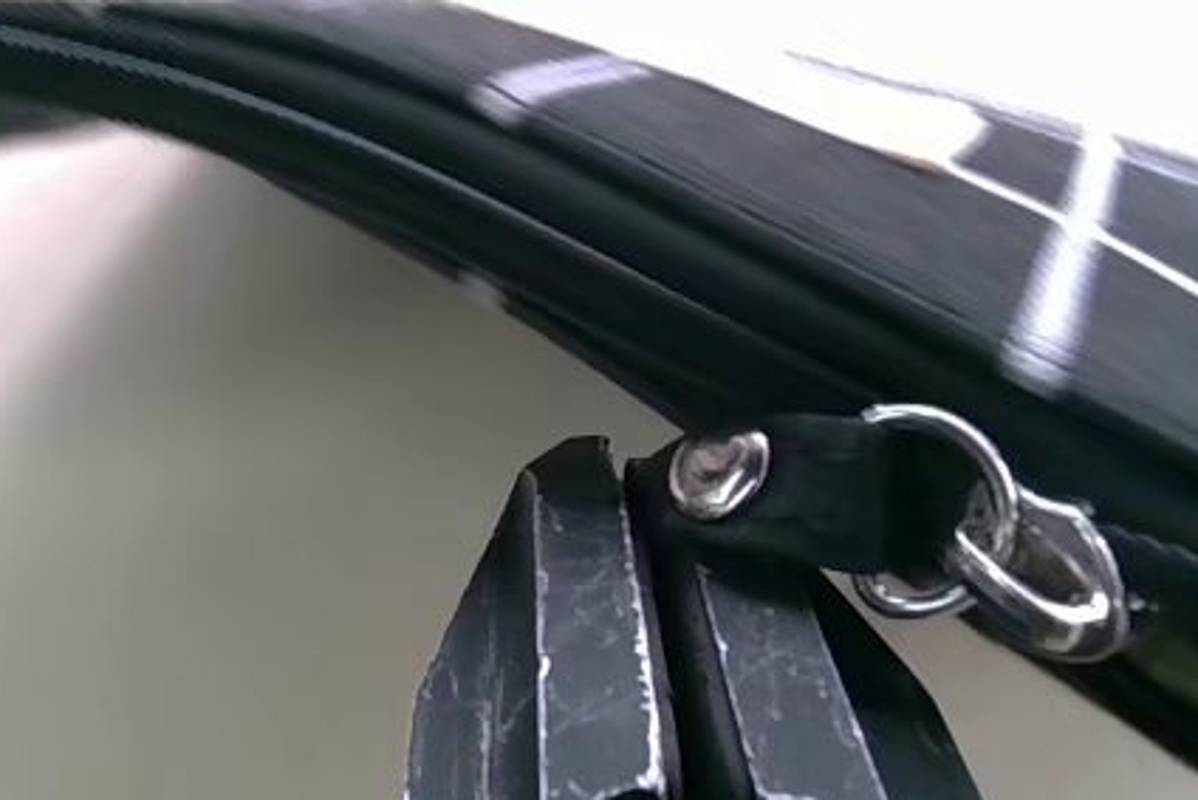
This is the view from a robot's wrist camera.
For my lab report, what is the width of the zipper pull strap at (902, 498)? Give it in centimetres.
About 1.4 centimeters.

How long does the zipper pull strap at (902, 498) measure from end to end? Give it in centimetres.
I'd put the zipper pull strap at (902, 498) at 2.9 centimeters.

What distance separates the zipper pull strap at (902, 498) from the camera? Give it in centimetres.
Around 7.2 centimeters.

